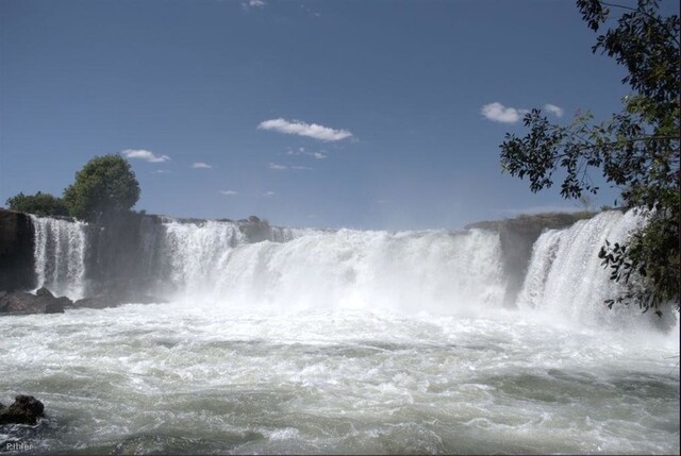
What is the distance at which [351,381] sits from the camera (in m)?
10.0

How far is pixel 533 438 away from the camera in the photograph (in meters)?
6.86

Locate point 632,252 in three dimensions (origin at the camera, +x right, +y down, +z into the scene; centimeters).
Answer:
(298, 25, 518)

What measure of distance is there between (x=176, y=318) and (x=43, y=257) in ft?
49.5

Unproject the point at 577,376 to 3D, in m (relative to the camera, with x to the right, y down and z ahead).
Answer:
(4.90, 3.08, 10.48)

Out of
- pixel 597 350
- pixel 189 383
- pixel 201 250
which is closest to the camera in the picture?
pixel 189 383

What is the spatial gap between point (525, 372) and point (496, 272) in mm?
13883

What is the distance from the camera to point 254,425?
24.3 feet

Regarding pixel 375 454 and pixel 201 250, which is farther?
pixel 201 250

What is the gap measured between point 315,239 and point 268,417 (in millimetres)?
20909

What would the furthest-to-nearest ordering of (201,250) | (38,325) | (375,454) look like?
(201,250) → (38,325) → (375,454)

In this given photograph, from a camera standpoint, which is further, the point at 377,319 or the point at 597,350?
the point at 377,319

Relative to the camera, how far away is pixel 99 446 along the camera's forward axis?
6.55 metres

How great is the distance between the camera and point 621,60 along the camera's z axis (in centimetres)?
611

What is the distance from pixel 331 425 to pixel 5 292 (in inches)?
940

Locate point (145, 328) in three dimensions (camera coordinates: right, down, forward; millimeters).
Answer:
(-6581, 3407, 17078)

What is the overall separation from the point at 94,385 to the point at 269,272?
19.2 meters

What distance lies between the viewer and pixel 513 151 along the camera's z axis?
6238 mm

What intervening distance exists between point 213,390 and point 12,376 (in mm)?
4515

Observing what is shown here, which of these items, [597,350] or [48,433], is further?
[597,350]

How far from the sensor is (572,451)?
21.0ft

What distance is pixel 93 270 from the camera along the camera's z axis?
3278cm

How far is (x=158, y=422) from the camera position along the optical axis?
297 inches
